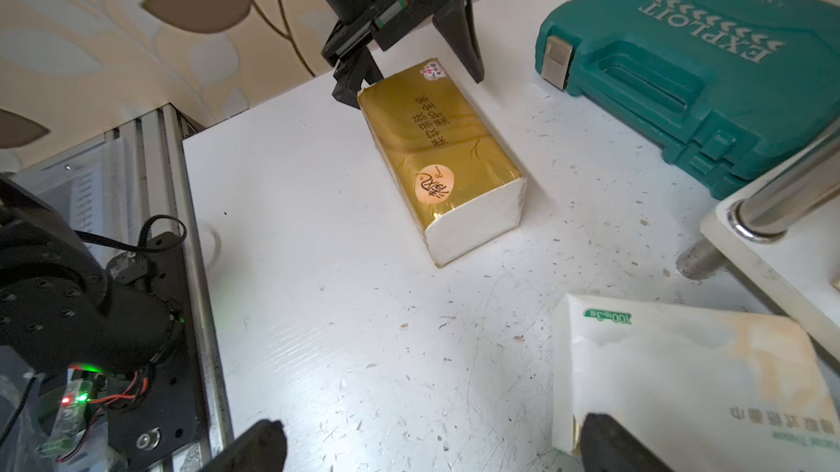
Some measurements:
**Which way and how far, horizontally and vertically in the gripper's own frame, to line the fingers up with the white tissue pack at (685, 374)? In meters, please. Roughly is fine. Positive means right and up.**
0.15, -0.04

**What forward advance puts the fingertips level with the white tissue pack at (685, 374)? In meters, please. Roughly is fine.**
0.07

